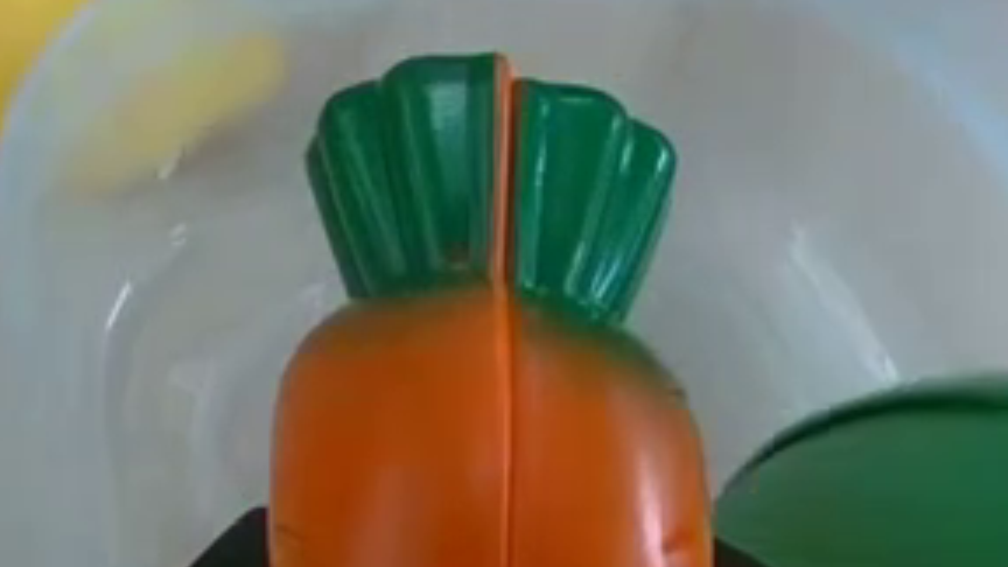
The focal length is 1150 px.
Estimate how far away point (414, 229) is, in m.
0.090
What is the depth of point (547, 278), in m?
0.091
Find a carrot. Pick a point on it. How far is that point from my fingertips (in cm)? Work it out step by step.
Where the fingertips would meet: at (488, 555), depth ~ 10.9 cm
Carrot: at (488, 442), depth ~ 7.9 cm
Forward = object depth - fingertip depth = 7.9 - 10.9 = -3.0 cm
Right of the fingertips ~ -0.3 cm
Down from the fingertips ~ -1.3 cm
Distance = sqrt(forward**2 + right**2 + down**2) = sqrt((-3.0)**2 + (-0.3)**2 + (-1.3)**2) = 3.3 cm
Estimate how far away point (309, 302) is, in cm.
18.1
